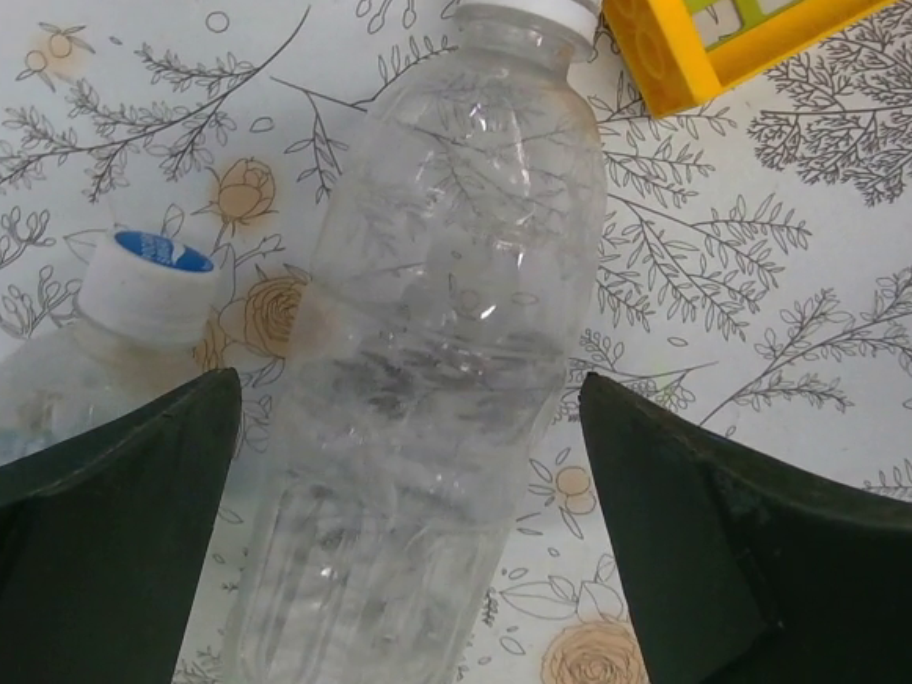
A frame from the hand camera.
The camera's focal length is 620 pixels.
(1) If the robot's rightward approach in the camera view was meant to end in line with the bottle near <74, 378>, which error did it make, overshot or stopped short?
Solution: overshot
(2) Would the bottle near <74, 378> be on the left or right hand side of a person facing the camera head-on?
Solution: right
